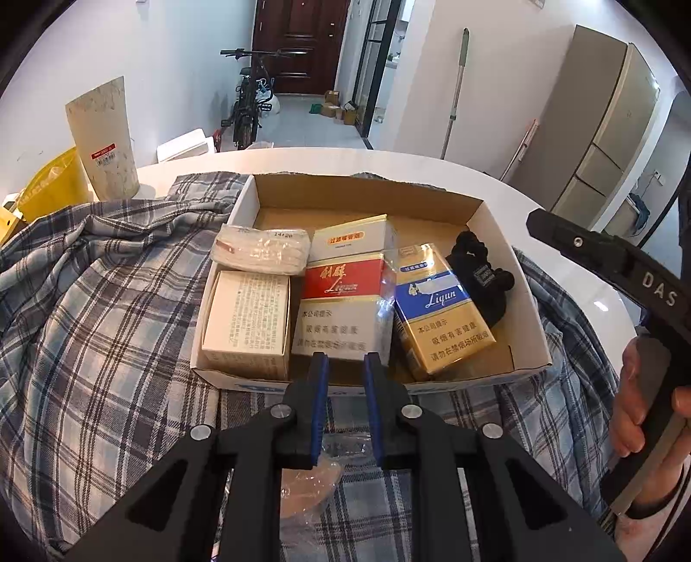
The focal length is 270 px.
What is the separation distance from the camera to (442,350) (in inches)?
5.57

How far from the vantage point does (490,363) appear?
0.184 meters

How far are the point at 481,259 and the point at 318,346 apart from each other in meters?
0.149

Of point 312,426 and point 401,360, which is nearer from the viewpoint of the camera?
point 312,426

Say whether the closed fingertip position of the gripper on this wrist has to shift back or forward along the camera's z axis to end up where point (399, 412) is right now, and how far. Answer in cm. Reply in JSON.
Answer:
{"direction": "back", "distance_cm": 5.5}

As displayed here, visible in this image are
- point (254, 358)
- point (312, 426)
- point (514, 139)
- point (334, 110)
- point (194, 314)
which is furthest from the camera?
point (334, 110)

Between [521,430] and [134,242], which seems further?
[134,242]

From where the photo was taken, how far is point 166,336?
0.532ft

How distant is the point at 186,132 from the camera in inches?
47.60

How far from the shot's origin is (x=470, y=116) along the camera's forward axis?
3.741ft

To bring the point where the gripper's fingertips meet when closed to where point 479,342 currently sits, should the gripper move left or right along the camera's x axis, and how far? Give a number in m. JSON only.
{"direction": "right", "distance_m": 0.082}

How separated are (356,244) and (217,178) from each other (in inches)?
9.35

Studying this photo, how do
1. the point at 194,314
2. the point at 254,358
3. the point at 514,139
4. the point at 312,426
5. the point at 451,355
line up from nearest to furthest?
the point at 312,426 < the point at 254,358 < the point at 451,355 < the point at 194,314 < the point at 514,139

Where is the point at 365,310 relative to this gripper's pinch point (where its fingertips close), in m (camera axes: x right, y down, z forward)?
(0.010, -0.026, 0.000)

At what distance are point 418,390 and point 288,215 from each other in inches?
7.56

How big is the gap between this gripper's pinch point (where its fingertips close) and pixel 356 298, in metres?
0.032

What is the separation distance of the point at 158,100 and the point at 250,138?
27.88 inches

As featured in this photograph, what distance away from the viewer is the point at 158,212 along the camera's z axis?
211mm

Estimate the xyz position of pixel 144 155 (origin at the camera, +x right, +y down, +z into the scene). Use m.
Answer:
(-0.888, -0.602, 0.801)

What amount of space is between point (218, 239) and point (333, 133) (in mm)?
2550

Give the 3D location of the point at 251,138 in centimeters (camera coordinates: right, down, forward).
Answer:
(-60.3, -98.2, 142.8)

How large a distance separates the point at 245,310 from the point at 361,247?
7.3cm

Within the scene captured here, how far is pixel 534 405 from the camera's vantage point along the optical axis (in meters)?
0.164

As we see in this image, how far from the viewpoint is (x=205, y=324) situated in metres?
0.129

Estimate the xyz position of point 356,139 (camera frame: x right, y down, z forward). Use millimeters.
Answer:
(104, -1420, 2188)

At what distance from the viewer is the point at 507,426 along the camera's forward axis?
0.503 ft

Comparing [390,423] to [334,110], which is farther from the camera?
[334,110]
